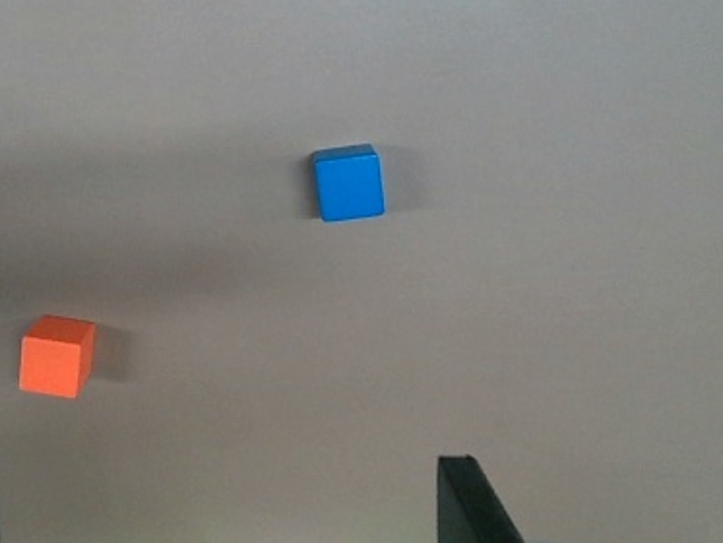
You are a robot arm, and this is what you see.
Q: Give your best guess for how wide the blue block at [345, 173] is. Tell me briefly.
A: 49 millimeters or so.
